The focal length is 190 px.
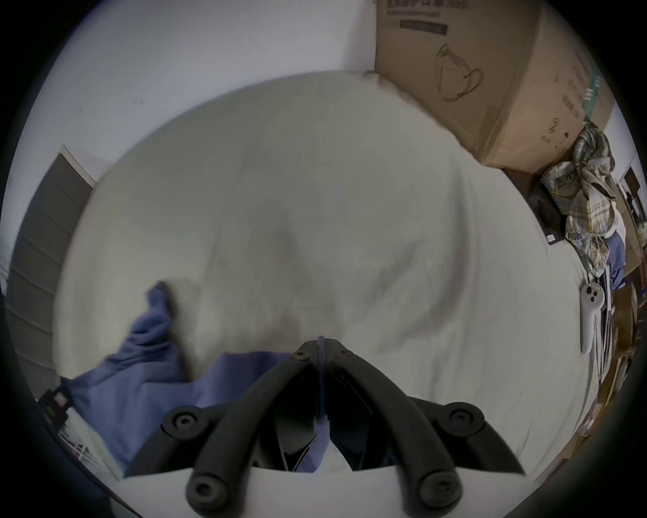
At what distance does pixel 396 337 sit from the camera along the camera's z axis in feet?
0.450

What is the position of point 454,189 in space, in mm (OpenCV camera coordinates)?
(166, -89, 195)

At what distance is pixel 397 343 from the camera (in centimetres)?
13.5

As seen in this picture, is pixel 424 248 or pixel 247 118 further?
pixel 247 118

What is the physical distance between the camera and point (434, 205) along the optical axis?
0.607 ft

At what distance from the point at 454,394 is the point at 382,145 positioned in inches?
11.80

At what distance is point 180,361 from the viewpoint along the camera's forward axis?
0.131 metres

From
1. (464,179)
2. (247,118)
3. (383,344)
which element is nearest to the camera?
(383,344)

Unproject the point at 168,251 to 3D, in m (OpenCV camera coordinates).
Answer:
(-0.185, -0.010, 0.180)

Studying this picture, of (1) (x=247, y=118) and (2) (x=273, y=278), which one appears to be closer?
(2) (x=273, y=278)

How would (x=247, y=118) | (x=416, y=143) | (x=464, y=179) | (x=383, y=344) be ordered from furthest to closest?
(x=247, y=118) → (x=416, y=143) → (x=464, y=179) → (x=383, y=344)

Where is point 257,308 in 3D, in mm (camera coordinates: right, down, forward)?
(-55, 41, 153)

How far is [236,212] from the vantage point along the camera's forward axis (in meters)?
0.192

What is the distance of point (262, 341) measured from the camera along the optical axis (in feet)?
0.464

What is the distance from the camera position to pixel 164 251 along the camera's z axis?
0.593 feet

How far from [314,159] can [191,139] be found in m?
0.302

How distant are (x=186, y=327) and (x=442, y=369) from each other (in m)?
0.234

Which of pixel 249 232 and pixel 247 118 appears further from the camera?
pixel 247 118

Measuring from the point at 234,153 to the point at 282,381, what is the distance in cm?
29.6

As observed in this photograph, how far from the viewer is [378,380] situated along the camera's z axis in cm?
6.4

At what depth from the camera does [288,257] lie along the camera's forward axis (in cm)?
16.9

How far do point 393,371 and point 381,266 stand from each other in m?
0.087

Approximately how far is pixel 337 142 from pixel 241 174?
0.452ft
